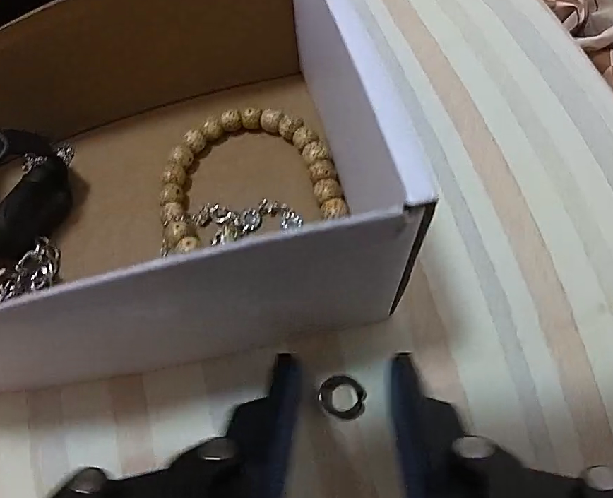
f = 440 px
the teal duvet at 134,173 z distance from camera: Can't see any teal duvet.
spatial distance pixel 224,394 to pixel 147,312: 0.056 m.
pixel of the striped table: 515,212
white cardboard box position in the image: 169,311
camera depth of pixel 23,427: 0.129 m.
